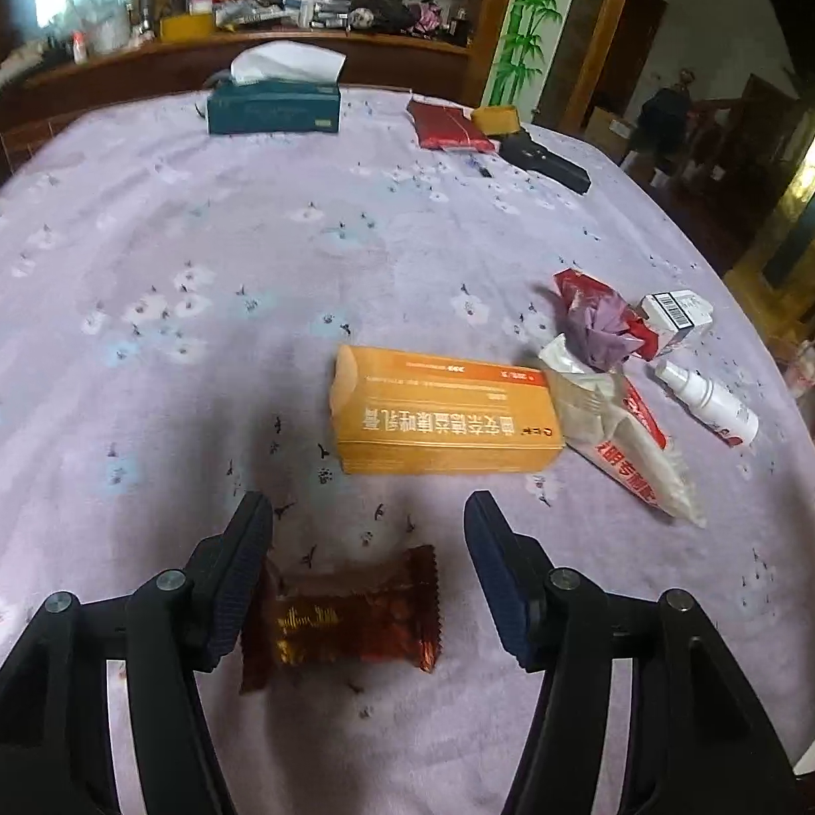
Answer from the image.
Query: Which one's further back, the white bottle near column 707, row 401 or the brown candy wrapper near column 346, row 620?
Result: The white bottle.
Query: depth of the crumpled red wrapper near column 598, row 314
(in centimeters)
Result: Approximately 20.9 centimeters.
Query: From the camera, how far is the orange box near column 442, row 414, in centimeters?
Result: Approximately 17.0 centimeters.
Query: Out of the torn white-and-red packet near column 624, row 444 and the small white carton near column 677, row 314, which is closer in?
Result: The torn white-and-red packet.
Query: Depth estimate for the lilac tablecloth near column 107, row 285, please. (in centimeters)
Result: Approximately 21.9 centimeters.
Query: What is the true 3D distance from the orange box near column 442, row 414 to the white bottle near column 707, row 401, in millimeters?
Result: Approximately 202 millimeters.
